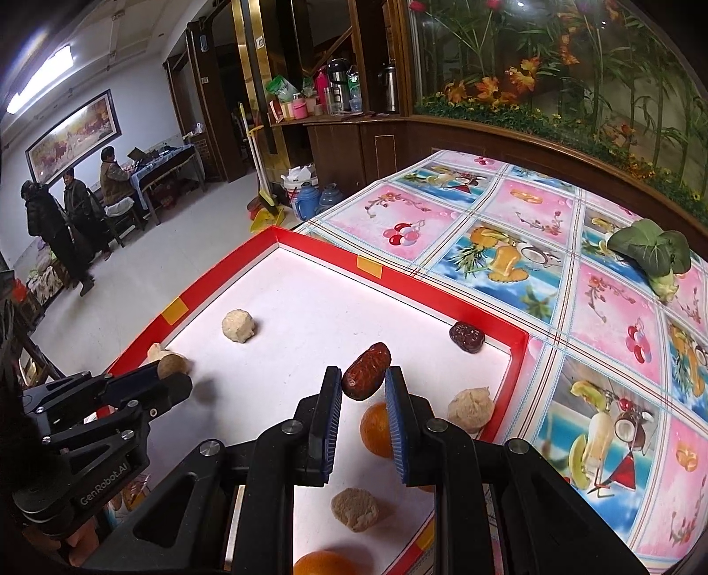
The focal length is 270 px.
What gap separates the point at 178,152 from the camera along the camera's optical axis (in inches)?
94.92

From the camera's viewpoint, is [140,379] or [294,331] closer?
[140,379]

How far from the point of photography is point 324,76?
4.251ft

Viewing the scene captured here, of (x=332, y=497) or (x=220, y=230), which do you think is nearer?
(x=332, y=497)

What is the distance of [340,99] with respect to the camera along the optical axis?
131.6 cm

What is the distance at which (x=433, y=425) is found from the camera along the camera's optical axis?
7.7cm

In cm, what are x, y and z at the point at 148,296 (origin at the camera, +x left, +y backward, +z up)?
(158.0, -158.2, 5.9)

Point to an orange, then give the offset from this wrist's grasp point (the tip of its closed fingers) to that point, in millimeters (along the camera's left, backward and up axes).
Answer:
(374, 431), offset (-6, -3, -31)

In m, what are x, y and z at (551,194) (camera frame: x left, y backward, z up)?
(-0.304, -0.332, 0.175)

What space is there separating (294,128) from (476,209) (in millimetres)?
1821

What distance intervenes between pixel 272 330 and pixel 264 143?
215.7 cm

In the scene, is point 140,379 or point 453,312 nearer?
point 140,379

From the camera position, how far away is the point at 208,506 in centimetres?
4.3

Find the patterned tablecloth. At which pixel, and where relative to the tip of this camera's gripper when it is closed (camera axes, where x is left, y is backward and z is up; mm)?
[509, 221], offset (-195, -180, 145)

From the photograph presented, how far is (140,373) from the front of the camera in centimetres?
12.2

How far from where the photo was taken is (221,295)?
24.8 cm

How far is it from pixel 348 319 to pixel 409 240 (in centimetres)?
13.4

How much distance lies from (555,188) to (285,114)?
1751mm

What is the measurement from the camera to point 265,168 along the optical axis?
6.521ft

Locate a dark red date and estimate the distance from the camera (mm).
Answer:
(366, 372), 121 mm

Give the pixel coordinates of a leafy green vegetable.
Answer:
[651,252]
